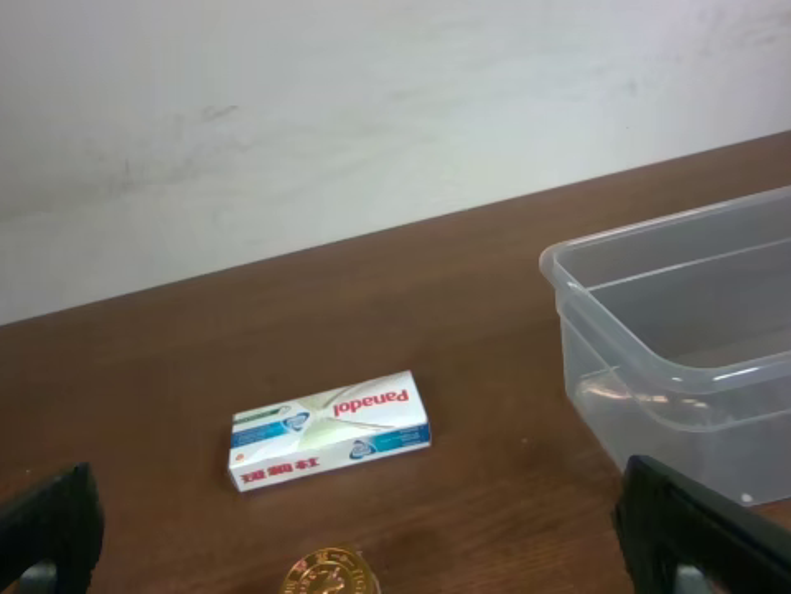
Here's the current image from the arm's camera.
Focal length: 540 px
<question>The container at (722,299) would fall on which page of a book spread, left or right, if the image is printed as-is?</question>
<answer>Right</answer>
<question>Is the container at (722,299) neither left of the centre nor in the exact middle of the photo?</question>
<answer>Yes</answer>
